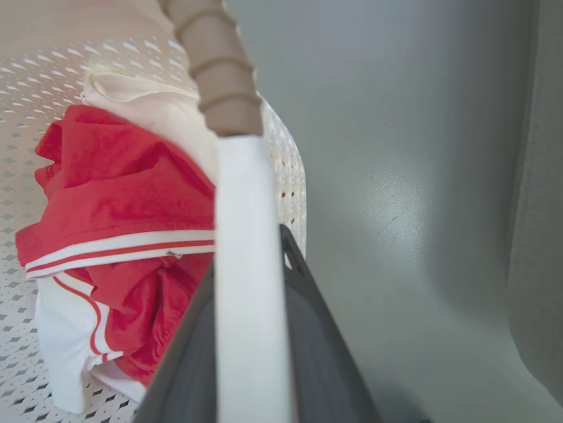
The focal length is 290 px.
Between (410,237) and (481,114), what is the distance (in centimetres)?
15.4

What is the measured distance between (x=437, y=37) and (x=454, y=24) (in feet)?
0.070

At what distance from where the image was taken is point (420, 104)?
13.84 inches

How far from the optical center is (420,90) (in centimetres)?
35.2

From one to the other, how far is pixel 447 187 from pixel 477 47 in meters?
0.160

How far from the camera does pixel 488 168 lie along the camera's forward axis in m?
0.334

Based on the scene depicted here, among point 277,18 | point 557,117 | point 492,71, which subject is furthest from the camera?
point 277,18

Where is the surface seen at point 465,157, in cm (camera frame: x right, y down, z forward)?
(20.4, -6.0, 34.1)

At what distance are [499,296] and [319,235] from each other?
0.200 m

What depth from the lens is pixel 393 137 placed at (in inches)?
14.13

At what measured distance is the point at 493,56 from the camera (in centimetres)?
33.2

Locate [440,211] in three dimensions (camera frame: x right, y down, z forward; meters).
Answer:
(0.180, 0.000, 0.348)

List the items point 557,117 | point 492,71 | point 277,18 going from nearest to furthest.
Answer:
point 557,117 < point 492,71 < point 277,18

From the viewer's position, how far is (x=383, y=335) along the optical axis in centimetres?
36.0

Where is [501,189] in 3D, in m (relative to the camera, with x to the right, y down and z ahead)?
(0.235, -0.024, 0.330)

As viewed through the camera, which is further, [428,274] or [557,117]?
[428,274]

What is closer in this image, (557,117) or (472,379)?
(557,117)

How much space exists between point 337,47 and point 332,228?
23.2cm

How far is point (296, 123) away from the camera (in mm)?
381

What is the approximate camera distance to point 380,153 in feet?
1.190

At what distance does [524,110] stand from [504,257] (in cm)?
15.6

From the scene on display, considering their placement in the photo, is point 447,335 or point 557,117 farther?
point 447,335

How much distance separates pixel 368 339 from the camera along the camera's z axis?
0.364 m
